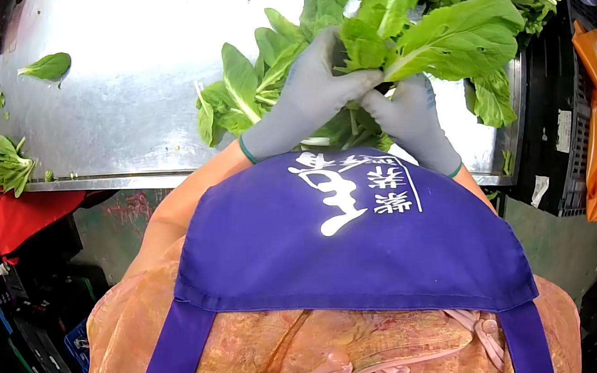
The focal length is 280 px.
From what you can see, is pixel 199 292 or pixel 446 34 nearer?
pixel 199 292

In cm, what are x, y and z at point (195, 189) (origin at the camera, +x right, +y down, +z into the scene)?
(-12.2, 0.3, 32.0)

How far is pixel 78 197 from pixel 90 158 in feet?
1.711

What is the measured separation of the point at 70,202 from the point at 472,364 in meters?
1.158

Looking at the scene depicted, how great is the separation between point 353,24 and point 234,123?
0.247 metres

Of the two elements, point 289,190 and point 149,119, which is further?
point 149,119

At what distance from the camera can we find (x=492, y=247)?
171mm

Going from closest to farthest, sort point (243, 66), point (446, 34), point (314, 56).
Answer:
point (446, 34), point (314, 56), point (243, 66)

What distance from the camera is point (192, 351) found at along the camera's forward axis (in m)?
0.140

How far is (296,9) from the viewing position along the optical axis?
0.400 meters

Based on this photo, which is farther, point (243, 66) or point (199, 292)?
point (243, 66)

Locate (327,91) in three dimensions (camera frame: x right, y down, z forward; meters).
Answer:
(0.027, -0.092, 0.262)

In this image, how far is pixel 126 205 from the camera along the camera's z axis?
1.356m

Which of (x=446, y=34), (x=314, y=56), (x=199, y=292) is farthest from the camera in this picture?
(x=314, y=56)

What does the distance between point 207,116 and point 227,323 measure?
350 mm

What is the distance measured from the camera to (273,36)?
1.208ft

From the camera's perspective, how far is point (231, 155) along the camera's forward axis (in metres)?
0.308

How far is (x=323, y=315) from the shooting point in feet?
0.485

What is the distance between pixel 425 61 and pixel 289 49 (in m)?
0.201

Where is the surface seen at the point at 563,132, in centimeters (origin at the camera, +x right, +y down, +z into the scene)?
(45.6, -10.2, 32.2)

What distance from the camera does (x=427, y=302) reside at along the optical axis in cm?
14.3

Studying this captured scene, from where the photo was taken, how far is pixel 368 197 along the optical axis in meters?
0.222

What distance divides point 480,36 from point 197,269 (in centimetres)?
28.1
